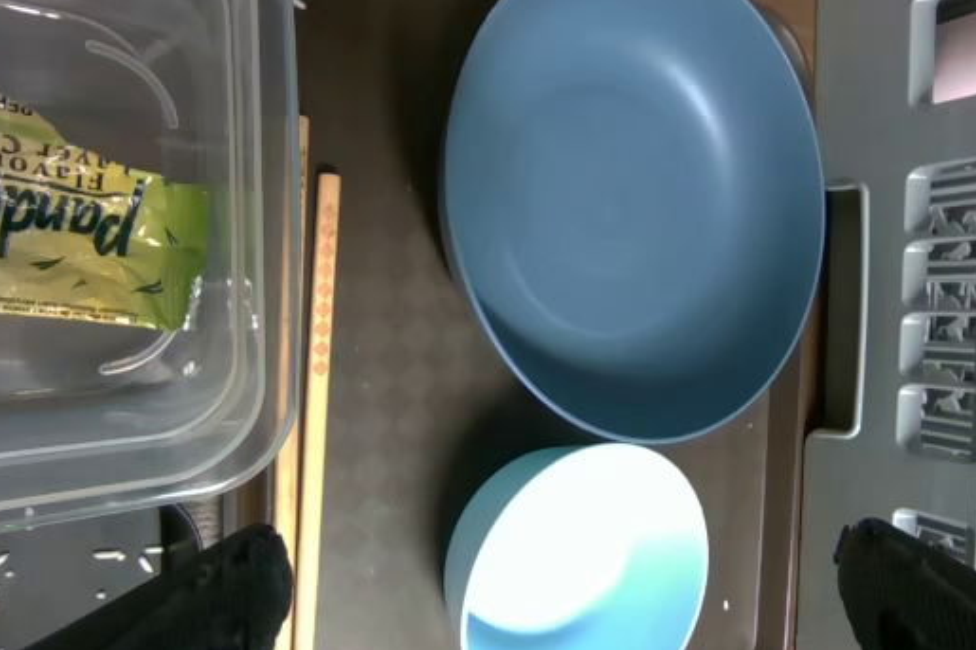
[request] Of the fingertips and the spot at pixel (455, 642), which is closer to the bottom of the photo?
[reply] the spot at pixel (455, 642)
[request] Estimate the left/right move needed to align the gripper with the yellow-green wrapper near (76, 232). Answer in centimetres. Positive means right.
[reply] -12.9
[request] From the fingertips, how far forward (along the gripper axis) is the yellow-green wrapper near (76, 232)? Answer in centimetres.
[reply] 8.7
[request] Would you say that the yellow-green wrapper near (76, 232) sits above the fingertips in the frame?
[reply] yes
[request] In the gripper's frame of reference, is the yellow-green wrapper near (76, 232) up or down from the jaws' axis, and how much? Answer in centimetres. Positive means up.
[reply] 2.6
